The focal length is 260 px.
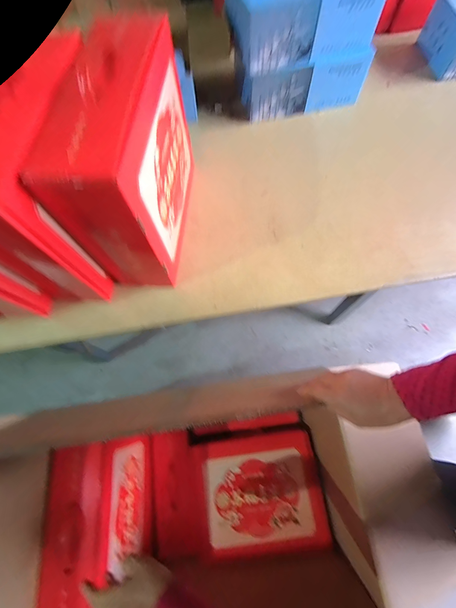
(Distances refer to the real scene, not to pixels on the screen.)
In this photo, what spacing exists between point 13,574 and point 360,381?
1.330 metres

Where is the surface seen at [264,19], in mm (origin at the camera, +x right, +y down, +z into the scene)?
(72, -566, 527)

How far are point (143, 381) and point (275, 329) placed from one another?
0.609 metres

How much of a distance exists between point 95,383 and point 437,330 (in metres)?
1.489

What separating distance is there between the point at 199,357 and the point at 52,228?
0.858m

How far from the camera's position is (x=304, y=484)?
0.688 m

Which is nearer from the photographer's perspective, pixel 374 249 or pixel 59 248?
pixel 59 248

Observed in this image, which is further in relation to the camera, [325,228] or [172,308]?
[325,228]

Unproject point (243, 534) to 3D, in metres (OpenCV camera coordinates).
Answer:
(0.039, 0.573, 0.658)

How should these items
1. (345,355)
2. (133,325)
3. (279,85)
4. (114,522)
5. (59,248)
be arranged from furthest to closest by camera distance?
(345,355) > (279,85) > (114,522) > (133,325) > (59,248)

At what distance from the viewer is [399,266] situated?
0.538m

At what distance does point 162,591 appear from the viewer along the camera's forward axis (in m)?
0.367

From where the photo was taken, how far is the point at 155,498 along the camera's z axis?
0.741m

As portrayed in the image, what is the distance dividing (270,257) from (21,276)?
460 millimetres

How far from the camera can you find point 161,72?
1.256 ft

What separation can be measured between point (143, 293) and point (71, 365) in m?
0.855

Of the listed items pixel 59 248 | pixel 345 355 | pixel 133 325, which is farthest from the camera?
pixel 345 355

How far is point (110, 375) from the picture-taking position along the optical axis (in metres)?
1.125

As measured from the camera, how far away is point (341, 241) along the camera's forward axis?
0.556 metres

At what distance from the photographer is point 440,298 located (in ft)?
3.970

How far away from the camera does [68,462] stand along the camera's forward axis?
0.562m

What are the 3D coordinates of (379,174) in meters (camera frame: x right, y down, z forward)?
(0.344, -0.294, 0.602)
